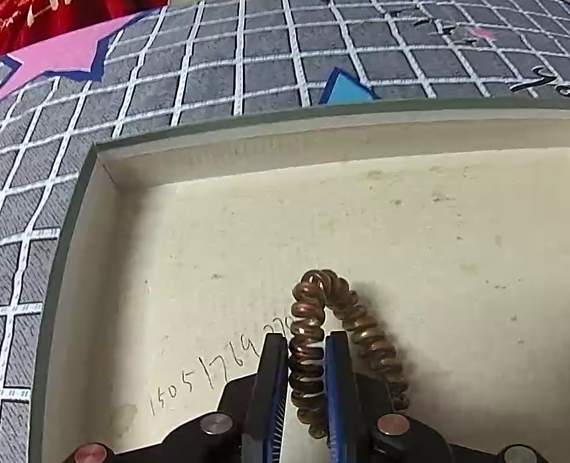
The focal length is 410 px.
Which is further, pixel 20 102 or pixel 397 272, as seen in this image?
pixel 20 102

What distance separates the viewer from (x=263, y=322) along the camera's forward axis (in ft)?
0.50

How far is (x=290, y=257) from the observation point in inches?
6.61

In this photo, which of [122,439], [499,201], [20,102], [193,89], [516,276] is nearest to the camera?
[122,439]

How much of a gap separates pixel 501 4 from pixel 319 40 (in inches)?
8.29

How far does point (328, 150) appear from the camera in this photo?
0.19 metres

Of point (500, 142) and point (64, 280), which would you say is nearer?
point (64, 280)

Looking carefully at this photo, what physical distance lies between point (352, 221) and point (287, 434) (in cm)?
9.3

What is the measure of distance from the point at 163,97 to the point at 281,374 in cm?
21.3

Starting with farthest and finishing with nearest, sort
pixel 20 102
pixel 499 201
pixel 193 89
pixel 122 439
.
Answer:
pixel 20 102 → pixel 193 89 → pixel 499 201 → pixel 122 439

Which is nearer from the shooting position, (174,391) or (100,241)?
(174,391)

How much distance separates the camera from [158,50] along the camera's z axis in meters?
0.29

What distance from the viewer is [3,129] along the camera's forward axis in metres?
0.26

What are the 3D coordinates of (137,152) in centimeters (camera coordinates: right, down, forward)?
(-7.0, -3.7, 18.1)

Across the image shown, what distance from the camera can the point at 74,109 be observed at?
0.841 ft

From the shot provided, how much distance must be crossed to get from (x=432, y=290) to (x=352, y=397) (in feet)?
0.28

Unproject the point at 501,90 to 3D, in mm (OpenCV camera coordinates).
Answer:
(142, -95, 232)

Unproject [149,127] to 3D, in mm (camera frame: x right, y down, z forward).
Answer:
(-82, -63, 234)

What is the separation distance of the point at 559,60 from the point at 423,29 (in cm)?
11.9

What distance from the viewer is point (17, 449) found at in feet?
0.42

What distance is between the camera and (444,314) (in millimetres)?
146

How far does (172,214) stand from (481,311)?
142 millimetres

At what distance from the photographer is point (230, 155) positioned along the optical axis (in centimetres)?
18.8
